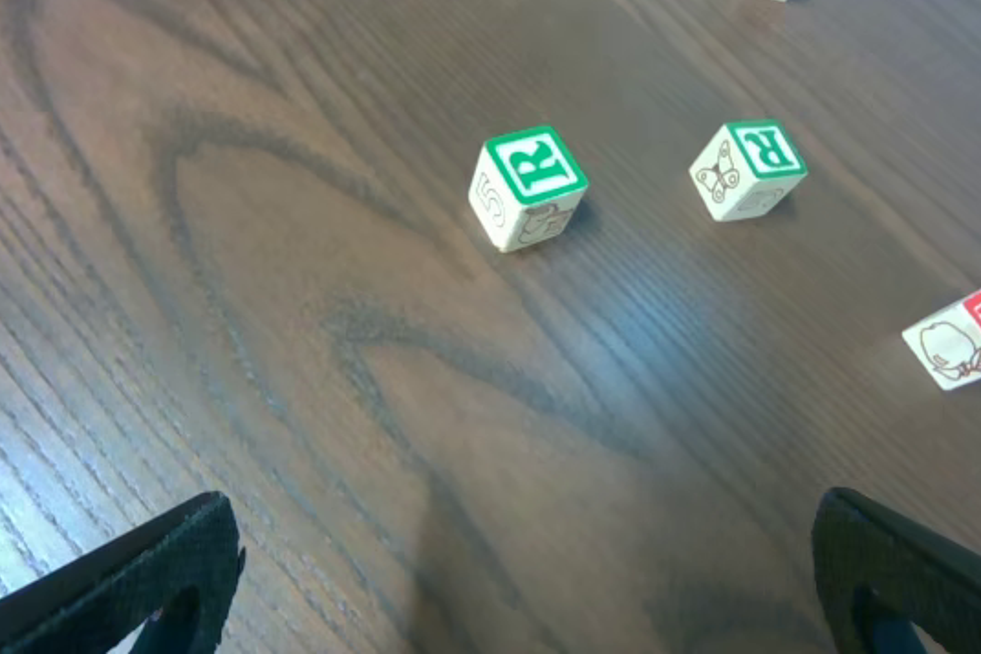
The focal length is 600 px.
In which direction and by how much should the end effector translate sideways to align with the white cube near (980, 336), in cm? Round it.
18 centimeters right
how far forward must the claw go to be level with the white cube near (980, 336)
[cm] Round it.
14 centimeters
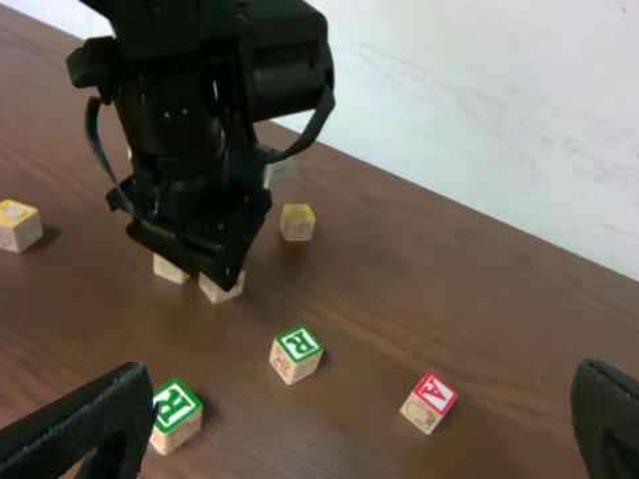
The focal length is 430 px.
In which direction and by how much should the end effector translate sideways to align with the cube near (11, 225), in cm? Round it.
29 centimeters left
how far forward must the claw go to be level with the cube near (11, 225)
[cm] Round it.
26 centimeters
